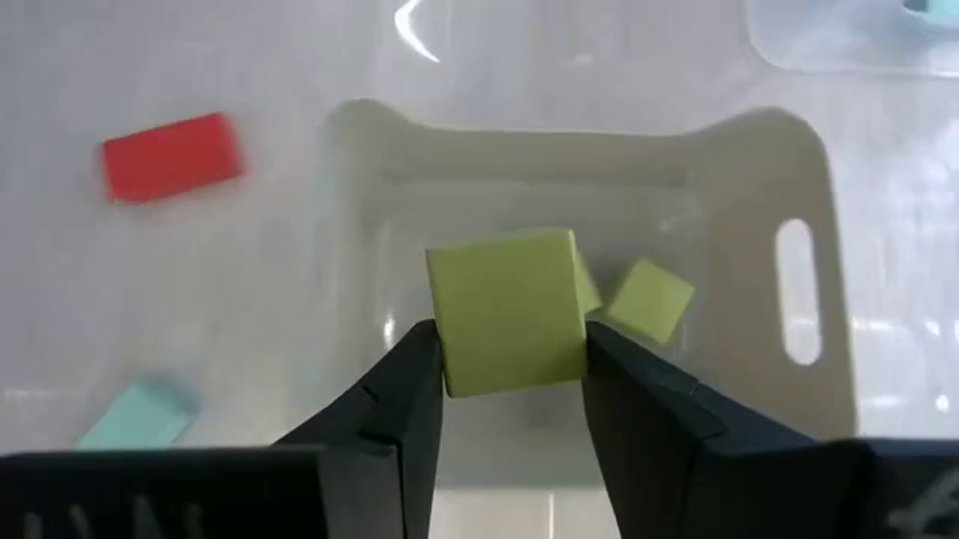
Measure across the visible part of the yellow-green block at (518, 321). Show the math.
Actual span: about 3.0 cm
Edges: (505, 235), (528, 386)
Span in pixels = sqrt((528 - 505)^2 + (386 - 235)^2) = 153 px
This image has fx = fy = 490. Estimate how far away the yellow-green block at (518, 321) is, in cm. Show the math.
Distance from the camera = focal length * actual span / span in pixels = 490 * 3.0 / 153 = 9.6 cm
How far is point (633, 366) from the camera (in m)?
0.083
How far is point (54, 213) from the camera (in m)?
0.242
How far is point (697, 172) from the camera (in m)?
0.235
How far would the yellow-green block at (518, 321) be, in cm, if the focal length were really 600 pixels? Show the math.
Distance from the camera = focal length * actual span / span in pixels = 600 * 3.0 / 153 = 11.8 cm
